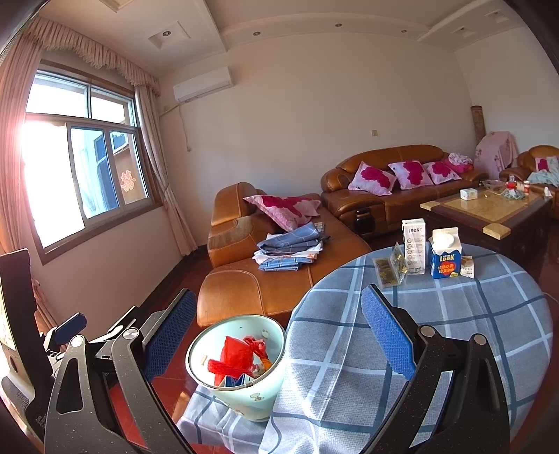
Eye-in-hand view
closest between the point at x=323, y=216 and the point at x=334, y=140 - the point at x=323, y=216
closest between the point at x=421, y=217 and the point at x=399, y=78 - the point at x=421, y=217
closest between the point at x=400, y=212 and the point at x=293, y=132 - the point at x=400, y=212
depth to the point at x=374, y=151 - 8.1 feet
